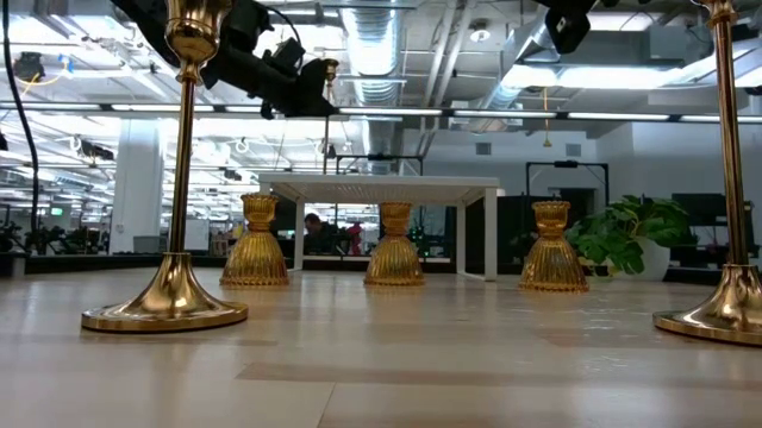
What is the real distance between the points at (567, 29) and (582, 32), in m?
0.033
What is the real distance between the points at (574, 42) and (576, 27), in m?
0.019
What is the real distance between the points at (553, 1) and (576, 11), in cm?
3.0
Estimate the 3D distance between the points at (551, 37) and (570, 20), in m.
0.057
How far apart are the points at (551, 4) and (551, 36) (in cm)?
7.8
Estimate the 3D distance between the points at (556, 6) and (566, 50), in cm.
7.2
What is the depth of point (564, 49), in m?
0.469
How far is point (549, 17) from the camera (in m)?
0.491
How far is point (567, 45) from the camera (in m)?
0.464
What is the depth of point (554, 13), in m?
0.487
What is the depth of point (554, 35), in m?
0.481
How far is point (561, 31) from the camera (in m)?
0.478
